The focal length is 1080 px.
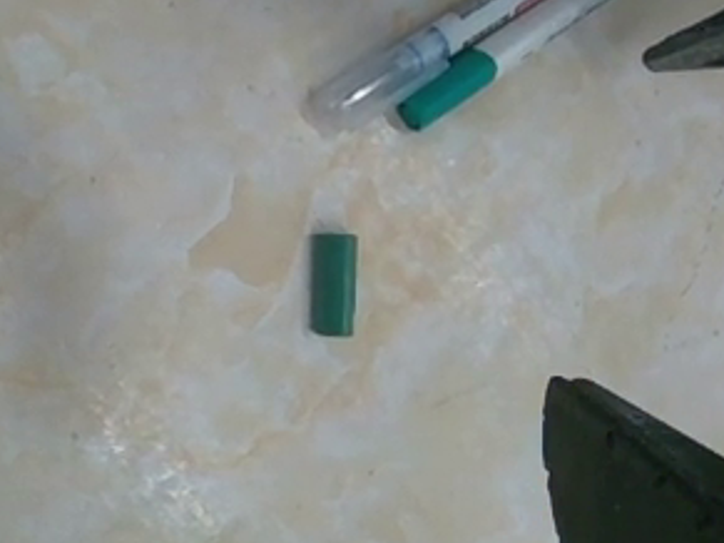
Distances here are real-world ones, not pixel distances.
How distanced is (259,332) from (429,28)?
0.340 feet

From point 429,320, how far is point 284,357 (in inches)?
1.91

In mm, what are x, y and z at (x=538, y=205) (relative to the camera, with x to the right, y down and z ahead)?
(55, -21, 353)

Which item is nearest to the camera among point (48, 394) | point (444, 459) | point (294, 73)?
point (48, 394)

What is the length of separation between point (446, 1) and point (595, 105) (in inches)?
2.45

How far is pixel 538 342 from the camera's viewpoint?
0.355 meters

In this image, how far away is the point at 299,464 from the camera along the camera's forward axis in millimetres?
324

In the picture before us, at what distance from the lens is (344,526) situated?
33.1 cm

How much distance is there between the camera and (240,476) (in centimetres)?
31.6

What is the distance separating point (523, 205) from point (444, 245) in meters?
0.031

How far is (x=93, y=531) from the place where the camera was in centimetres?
29.9

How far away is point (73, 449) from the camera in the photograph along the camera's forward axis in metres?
0.296

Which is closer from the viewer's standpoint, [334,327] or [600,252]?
[334,327]

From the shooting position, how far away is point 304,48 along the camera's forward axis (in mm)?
318

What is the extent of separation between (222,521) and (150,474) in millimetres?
27

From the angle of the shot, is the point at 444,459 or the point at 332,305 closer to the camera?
the point at 332,305

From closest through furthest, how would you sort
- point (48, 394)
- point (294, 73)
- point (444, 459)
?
1. point (48, 394)
2. point (294, 73)
3. point (444, 459)

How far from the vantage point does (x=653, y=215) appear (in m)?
0.371

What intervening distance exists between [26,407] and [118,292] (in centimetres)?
4.1

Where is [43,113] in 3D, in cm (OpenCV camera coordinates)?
(-8.8, -4.3, 28.8)

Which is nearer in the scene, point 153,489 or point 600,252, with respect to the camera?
point 153,489

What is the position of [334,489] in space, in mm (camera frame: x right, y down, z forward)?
(-9, 66, 329)

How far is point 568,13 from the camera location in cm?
34.5
